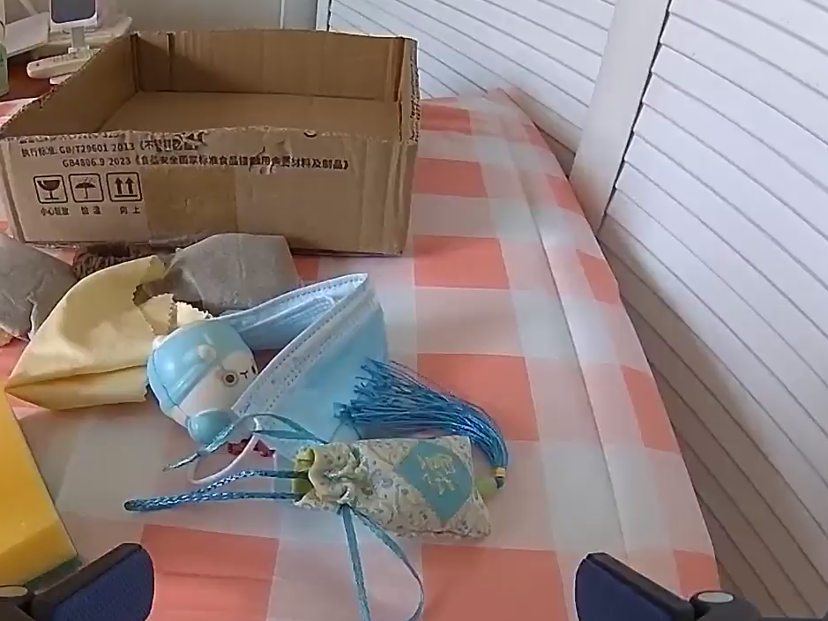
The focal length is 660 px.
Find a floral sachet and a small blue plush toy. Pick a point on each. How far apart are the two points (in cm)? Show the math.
Floral sachet: at (416, 490), depth ≈ 23.7 cm
Small blue plush toy: at (205, 380), depth ≈ 25.5 cm
Difference in the image plane ≈ 9.2 cm
Depth difference = 25.5 - 23.7 = 1.8 cm
Total distance = √(difference in the image plane² + depth difference²) = √(9.2² + 1.8²) = 9.4 cm
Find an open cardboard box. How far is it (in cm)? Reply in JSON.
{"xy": [213, 186], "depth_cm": 34.0}
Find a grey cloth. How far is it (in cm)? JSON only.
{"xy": [19, 283], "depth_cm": 30.8}
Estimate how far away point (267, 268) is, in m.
0.339
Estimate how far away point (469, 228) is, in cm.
41.1
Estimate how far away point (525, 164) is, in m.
0.490
